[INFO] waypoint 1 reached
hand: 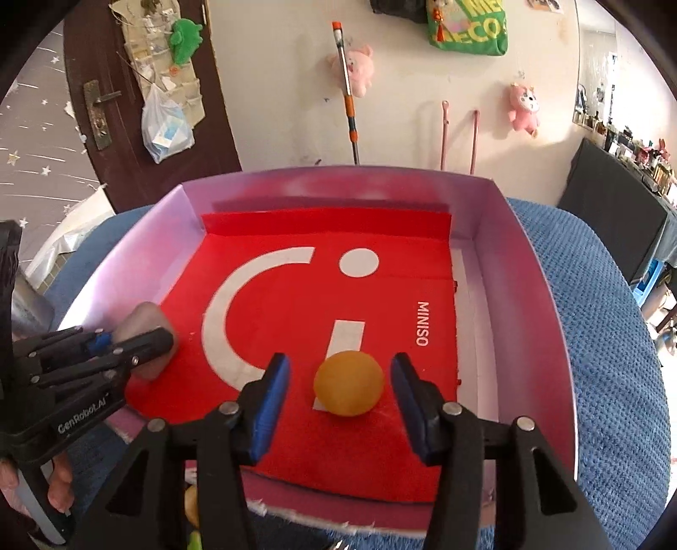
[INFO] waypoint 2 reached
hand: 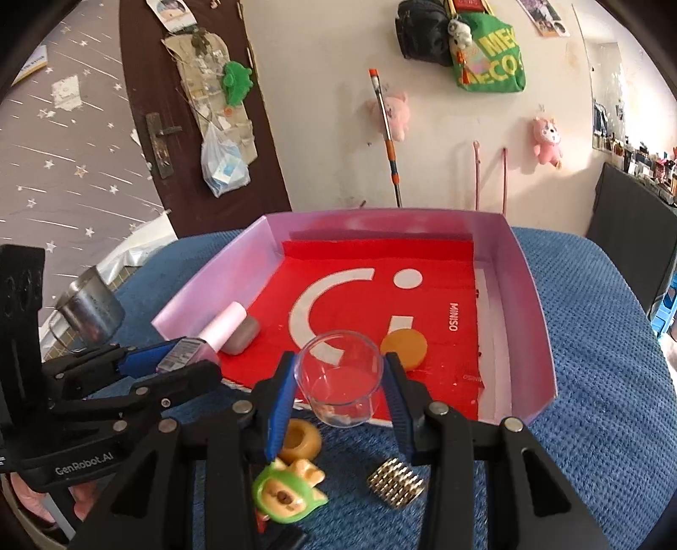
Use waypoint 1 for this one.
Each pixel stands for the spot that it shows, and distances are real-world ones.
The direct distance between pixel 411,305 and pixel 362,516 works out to 5.7 inches.
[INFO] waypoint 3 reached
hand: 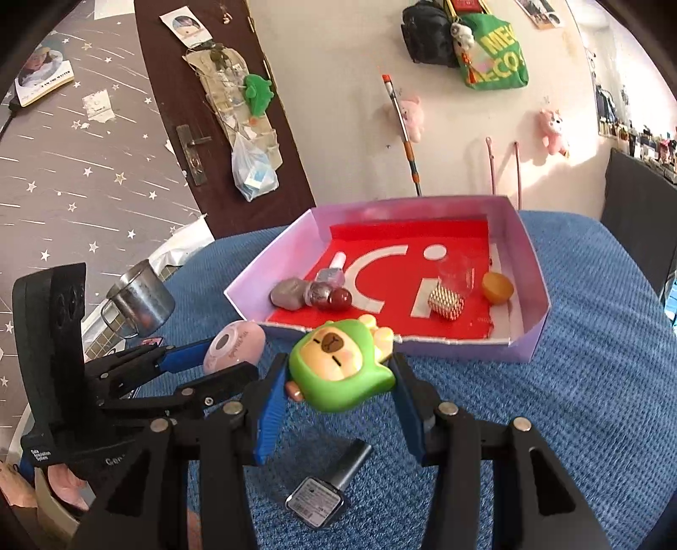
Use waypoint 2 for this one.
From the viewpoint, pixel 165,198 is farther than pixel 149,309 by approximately 14.3 inches.
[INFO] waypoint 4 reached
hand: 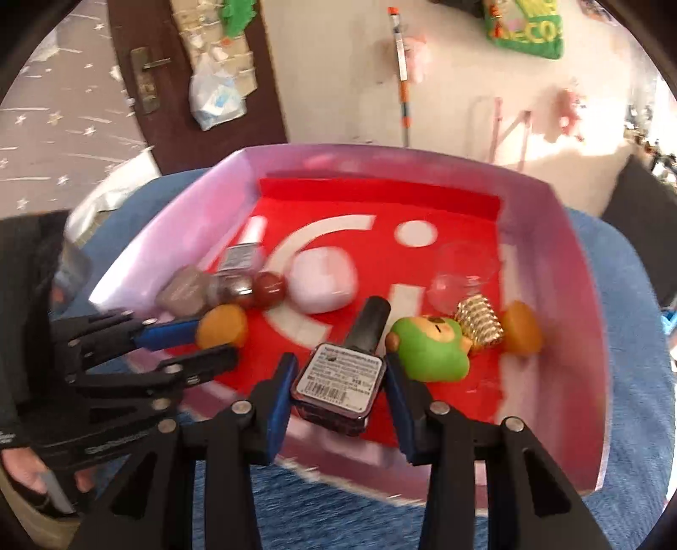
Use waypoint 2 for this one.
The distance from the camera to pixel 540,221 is 41.1 inches.
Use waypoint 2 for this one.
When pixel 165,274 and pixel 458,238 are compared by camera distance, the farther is pixel 165,274.
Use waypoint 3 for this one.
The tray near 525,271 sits 8.4 inches from the camera.
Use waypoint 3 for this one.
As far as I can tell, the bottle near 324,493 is 5.4 inches from the camera.
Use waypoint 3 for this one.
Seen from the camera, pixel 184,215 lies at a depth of 28.7 inches.
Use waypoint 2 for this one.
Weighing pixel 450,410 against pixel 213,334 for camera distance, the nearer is pixel 450,410.
